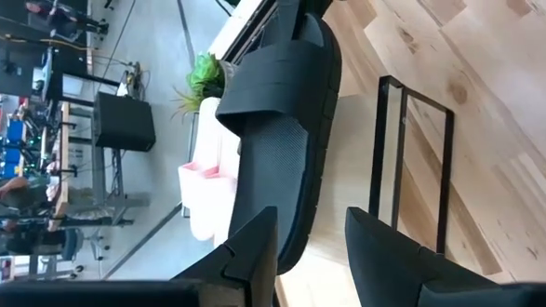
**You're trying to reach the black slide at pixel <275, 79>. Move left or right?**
left

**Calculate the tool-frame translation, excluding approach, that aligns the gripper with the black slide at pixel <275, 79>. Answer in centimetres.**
left by 2.1 cm, up by 4.2 cm

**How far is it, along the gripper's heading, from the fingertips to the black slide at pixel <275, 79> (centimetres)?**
14.4 cm

